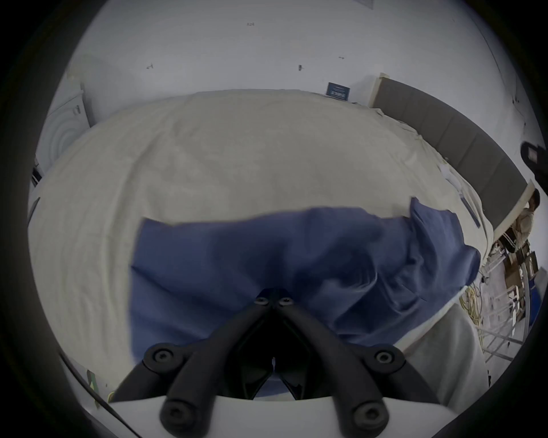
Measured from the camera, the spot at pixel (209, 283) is 11.6 centimeters away.
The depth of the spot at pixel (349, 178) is 23.1 centimeters.
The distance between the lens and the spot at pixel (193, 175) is 19.2 centimeters.
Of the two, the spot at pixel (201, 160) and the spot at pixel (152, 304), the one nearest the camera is the spot at pixel (152, 304).
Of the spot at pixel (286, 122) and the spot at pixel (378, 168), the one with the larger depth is the spot at pixel (286, 122).
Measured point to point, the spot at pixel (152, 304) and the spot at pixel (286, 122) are 41.2 centimeters apart.
